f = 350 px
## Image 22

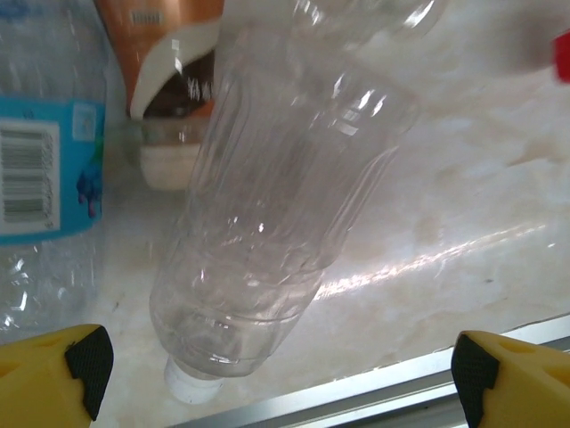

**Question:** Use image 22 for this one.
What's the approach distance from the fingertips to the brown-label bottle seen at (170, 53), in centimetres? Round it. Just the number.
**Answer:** 7

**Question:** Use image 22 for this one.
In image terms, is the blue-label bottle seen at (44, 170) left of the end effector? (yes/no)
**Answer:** Yes

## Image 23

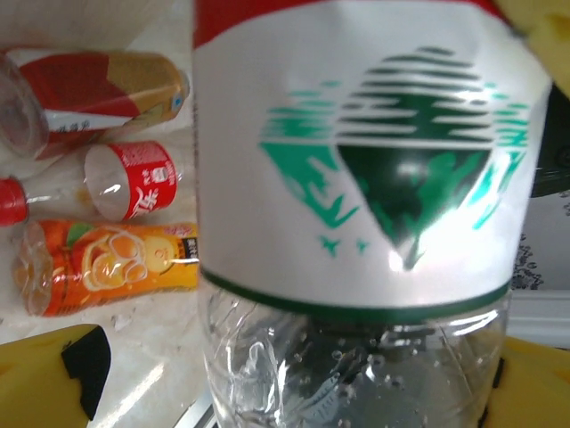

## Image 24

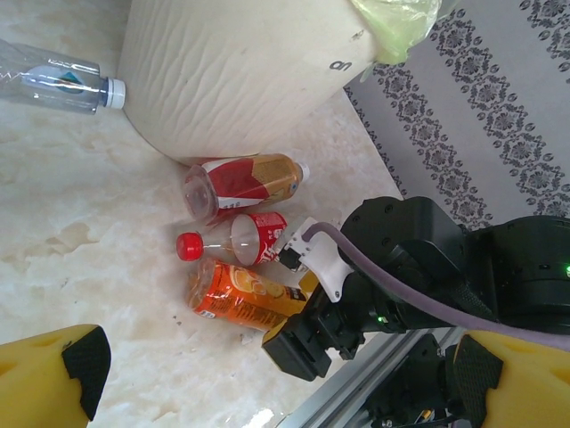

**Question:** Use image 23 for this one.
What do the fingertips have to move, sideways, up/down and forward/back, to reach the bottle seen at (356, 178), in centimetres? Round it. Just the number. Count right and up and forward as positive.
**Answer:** 1, 6, -3

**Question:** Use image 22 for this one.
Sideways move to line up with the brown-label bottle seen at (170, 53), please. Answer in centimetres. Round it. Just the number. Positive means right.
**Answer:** -4

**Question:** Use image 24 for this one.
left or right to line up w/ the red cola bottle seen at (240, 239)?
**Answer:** left

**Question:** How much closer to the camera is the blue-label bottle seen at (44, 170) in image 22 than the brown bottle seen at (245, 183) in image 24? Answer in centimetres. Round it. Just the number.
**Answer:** 29

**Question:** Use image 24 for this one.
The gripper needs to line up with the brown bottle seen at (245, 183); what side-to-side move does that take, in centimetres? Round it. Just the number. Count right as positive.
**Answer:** -4

